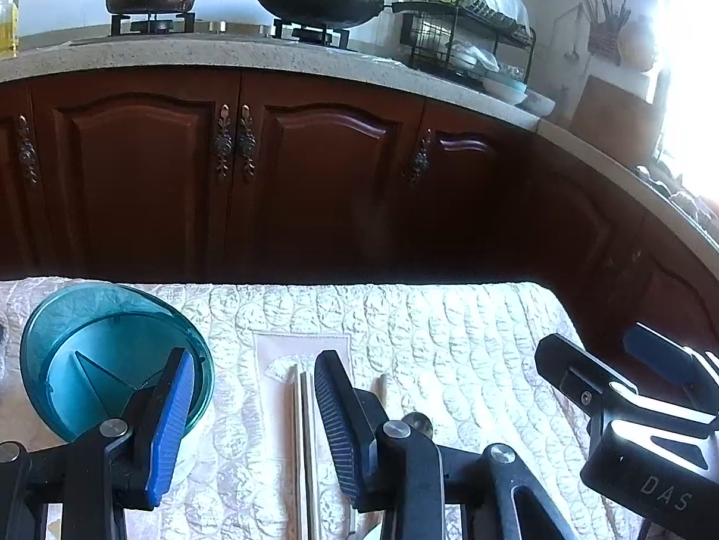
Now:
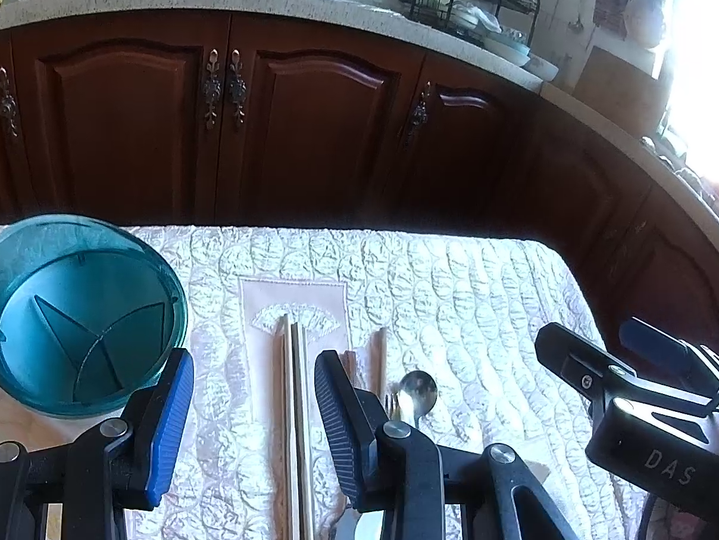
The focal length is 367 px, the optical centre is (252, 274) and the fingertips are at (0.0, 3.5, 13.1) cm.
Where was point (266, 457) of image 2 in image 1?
[278, 490]
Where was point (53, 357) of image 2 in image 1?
[90, 406]
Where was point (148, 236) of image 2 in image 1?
[170, 294]
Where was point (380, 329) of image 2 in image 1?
[380, 376]
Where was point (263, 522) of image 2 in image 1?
out of view
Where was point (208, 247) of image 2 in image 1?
[225, 304]
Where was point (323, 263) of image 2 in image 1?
[329, 317]
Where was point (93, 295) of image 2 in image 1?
[127, 351]
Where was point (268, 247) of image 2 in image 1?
[279, 304]
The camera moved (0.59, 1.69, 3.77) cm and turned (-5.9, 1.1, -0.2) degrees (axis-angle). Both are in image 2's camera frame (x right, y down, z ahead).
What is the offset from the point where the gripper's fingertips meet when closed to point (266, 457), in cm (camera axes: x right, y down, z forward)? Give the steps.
In image 1: (278, 490)
Lens distortion: too large to triangulate
Depth ≈ 24.6 cm
Right of the camera ≈ 1.0 cm
Down from the camera ≈ 13.4 cm
From the fingertips = (right, down, depth) - fingertips = (1.0, 13.4, 24.6) - (0.0, 3.5, 13.1) = (1.0, 9.9, 11.5) cm
If I closed now, would that point be between the fingertips? no
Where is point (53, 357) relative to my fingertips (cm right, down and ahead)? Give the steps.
In image 1: (90, 406)
Lens distortion: too large to triangulate
Depth ≈ 20.7 cm
Right of the camera ≈ -12.8 cm
Down from the camera ≈ 5.3 cm
From the fingertips = (right, down, depth) - fingertips = (-12.8, 5.3, 20.7) - (0.0, 3.5, 13.1) = (-12.8, 1.8, 7.6) cm
If I closed now, would that point be between the fingertips? no
